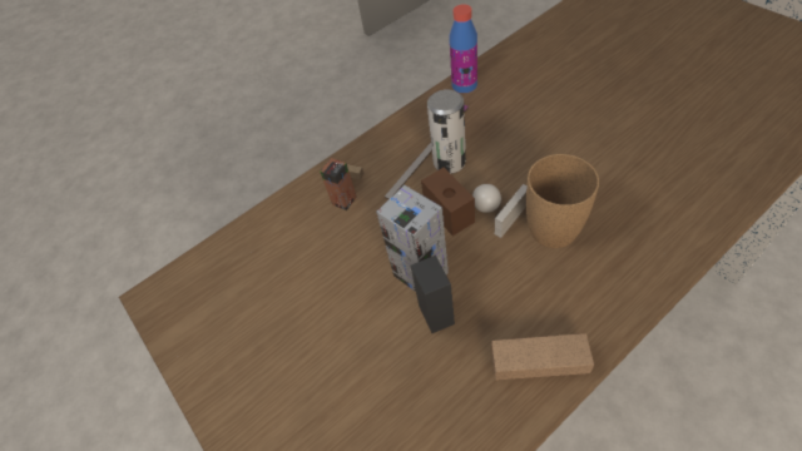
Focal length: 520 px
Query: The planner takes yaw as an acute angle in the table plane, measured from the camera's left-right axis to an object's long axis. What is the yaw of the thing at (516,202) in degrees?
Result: 51 deg
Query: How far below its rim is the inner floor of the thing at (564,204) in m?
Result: 0.11 metres
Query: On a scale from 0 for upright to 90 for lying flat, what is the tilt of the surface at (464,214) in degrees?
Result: 0 deg
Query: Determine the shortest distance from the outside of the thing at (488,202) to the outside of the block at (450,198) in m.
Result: 0.01 metres
